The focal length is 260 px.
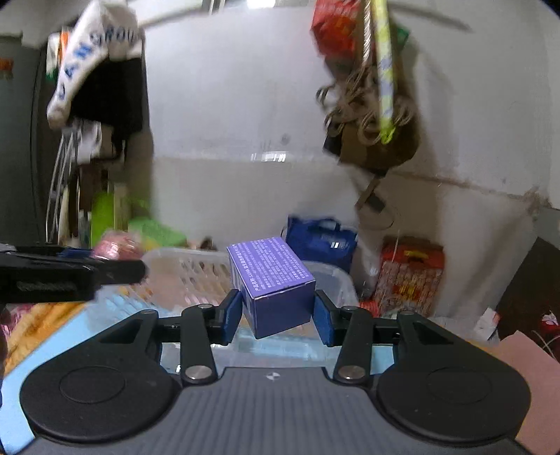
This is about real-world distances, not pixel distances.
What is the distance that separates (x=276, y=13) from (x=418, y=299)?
4.247 ft

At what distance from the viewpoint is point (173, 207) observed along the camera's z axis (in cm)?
111.5

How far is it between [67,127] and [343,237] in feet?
5.644

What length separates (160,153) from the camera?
3.461 feet

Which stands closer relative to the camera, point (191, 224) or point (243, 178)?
point (243, 178)

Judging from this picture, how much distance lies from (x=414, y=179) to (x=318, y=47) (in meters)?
0.570

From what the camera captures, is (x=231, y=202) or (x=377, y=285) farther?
(x=231, y=202)

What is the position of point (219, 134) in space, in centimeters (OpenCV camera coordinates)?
(-23.9, -41.3, 97.4)

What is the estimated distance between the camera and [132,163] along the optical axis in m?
1.098

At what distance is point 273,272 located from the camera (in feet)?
0.417

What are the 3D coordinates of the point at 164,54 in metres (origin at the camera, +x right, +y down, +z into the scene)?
(-0.535, -0.846, 0.904)

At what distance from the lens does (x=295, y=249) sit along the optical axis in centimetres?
90.3

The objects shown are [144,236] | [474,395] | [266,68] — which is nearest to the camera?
[474,395]

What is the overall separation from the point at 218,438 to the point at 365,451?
0.089 ft

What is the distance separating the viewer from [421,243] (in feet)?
2.961

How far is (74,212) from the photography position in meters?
1.210

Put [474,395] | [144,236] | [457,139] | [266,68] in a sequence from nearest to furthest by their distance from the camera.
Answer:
[474,395] → [457,139] → [266,68] → [144,236]

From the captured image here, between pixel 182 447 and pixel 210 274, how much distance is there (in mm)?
339

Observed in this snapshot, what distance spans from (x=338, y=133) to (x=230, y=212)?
0.561 m

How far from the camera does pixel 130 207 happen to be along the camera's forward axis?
1.130 metres

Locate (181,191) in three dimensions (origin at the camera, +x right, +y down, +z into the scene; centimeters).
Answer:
(-43.5, -19.7, 108.4)

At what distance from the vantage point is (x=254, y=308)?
11.6cm
